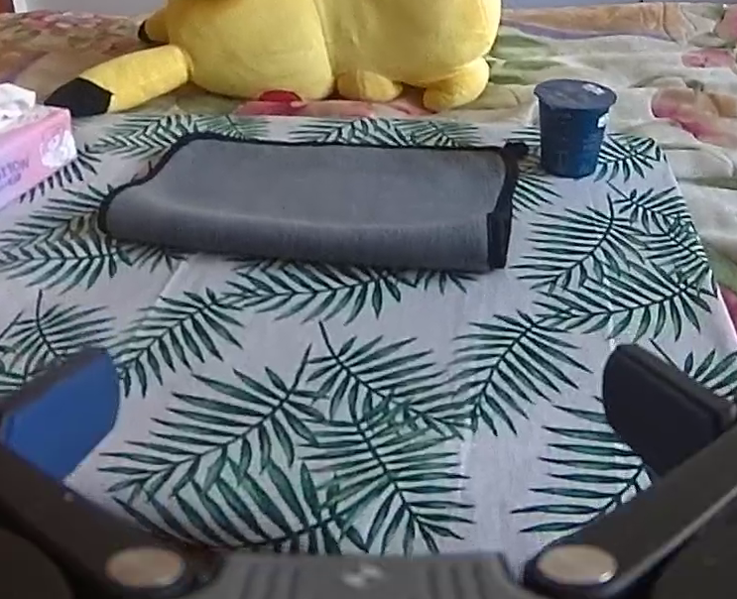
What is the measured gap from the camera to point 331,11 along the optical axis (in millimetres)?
726

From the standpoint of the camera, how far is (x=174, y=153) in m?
0.60

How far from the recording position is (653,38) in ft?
2.85

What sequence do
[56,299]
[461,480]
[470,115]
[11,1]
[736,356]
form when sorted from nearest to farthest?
1. [461,480]
2. [736,356]
3. [56,299]
4. [470,115]
5. [11,1]

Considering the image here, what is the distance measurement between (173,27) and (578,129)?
1.525 feet

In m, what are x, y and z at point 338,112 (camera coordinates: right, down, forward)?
(-0.030, -0.189, 0.730)

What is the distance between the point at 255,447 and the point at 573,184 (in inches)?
13.36

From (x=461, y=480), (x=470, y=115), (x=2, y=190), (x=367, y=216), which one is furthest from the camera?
(x=470, y=115)

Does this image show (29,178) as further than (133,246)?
Yes

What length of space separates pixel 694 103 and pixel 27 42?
881 mm

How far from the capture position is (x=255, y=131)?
26.02 inches

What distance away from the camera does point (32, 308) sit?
0.45 m

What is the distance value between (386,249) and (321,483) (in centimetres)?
18.5

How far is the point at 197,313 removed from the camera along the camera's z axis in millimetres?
441

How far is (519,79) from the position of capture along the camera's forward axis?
2.598ft

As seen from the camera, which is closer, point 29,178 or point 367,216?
point 367,216

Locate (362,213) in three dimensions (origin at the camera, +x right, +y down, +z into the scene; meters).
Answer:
(-0.004, -0.059, 0.507)

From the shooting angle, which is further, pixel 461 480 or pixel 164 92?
pixel 164 92

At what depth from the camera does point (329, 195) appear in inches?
21.09

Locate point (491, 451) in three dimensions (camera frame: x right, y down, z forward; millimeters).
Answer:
(58, 74, 345)

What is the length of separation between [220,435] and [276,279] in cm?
13.8

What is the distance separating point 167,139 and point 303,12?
0.20 m

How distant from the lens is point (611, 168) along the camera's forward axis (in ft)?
1.91
